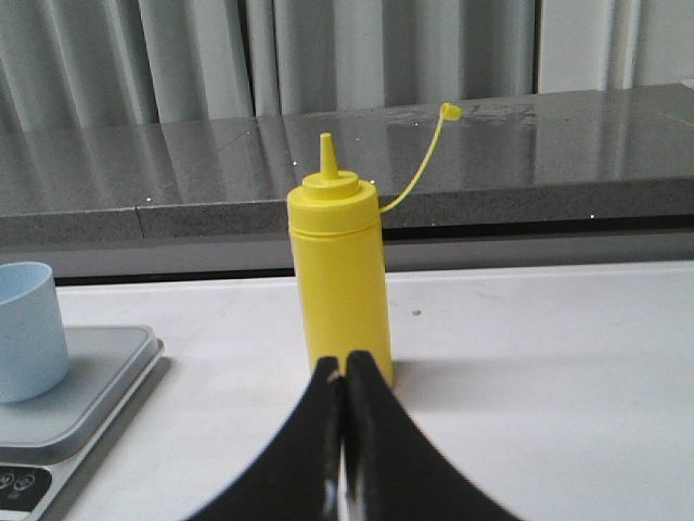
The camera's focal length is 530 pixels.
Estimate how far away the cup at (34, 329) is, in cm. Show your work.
Physical span ≈ 9.7 cm
Opposite edges: (34, 263), (34, 396)
Apparent span = 396 - 263 = 133 px
Distance from the camera = focal length * physical span / apparent span = 530 * 9.7 / 133 = 38.7 cm
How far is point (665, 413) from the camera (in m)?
0.369
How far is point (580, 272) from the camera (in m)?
0.564
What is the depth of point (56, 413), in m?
0.369
